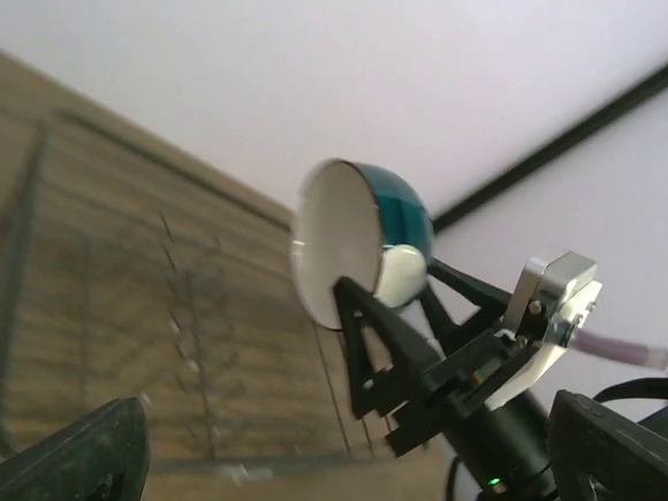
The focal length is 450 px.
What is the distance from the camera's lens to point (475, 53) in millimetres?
627

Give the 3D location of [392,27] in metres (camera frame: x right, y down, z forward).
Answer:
(0.073, -0.280, 0.566)

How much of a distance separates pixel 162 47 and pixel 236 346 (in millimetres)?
348

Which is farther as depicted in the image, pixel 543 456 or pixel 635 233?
pixel 635 233

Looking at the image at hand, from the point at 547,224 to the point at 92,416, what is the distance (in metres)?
0.848

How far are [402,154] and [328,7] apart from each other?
290 mm

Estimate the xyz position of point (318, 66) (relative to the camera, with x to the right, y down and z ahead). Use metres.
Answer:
(-0.020, -0.237, 0.585)

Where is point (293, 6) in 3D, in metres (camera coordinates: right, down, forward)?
(-0.046, -0.277, 0.515)

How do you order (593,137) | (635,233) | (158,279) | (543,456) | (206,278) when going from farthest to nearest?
1. (593,137)
2. (635,233)
3. (206,278)
4. (158,279)
5. (543,456)

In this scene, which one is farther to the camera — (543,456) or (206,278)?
(206,278)

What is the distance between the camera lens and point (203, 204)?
606mm

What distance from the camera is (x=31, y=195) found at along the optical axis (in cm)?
40.7

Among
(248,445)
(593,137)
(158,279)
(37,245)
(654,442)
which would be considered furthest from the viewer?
(593,137)

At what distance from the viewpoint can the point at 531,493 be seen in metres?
0.219

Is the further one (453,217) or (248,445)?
(453,217)

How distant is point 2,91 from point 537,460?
0.551m

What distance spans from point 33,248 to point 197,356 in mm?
174

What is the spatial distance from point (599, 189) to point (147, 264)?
0.730 meters

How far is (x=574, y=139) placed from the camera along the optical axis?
0.813m

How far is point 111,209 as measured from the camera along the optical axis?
0.473m

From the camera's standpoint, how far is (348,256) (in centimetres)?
30.1

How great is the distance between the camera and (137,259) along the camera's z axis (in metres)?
0.465

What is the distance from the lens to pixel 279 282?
64.2 centimetres
